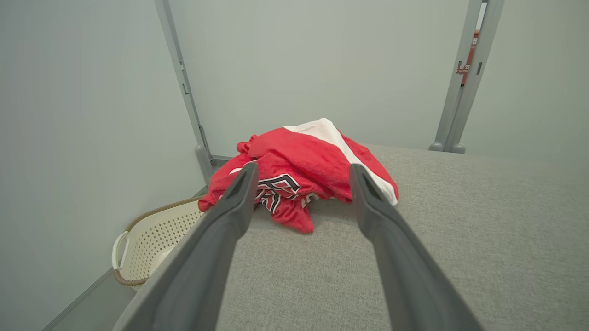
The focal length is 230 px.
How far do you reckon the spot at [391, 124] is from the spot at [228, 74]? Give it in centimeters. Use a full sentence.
The spot at [391, 124] and the spot at [228, 74] sit about 62.7 cm from each other.
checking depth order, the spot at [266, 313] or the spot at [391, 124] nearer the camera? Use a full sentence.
Between the spot at [266, 313] and the spot at [391, 124], the one closer to the camera is the spot at [266, 313].
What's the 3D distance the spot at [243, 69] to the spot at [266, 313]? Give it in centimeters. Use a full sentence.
Measured point to point, the spot at [243, 69] and the spot at [266, 313] are 79.9 cm apart.
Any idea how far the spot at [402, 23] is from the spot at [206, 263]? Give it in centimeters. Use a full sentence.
The spot at [402, 23] and the spot at [206, 263] are 77.1 cm apart.
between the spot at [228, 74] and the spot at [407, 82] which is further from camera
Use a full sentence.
When the spot at [228, 74] and the spot at [407, 82] are compared by camera distance, the farther is the spot at [228, 74].
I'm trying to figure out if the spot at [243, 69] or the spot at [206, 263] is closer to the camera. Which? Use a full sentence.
In the depth comparison of the spot at [243, 69] and the spot at [206, 263], the closer one is the spot at [206, 263].
